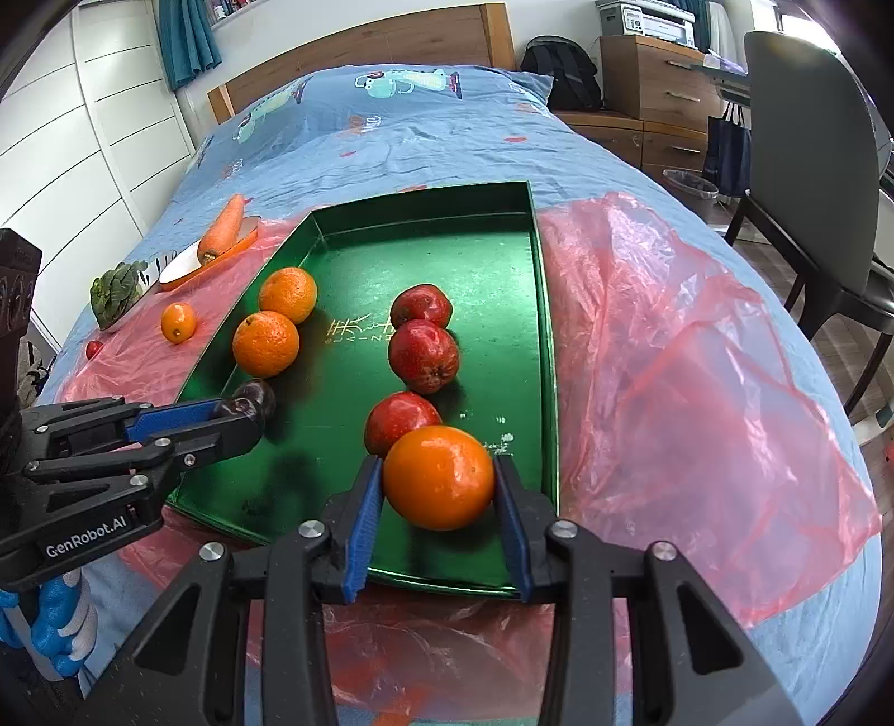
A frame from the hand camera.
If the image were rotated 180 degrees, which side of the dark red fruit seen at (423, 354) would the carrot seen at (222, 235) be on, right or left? right
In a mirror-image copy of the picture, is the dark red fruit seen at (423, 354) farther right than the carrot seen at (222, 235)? no
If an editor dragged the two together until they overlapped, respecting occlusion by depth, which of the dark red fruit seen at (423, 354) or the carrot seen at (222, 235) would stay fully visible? the dark red fruit
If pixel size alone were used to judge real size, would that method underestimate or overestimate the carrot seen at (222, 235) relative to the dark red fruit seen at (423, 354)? underestimate
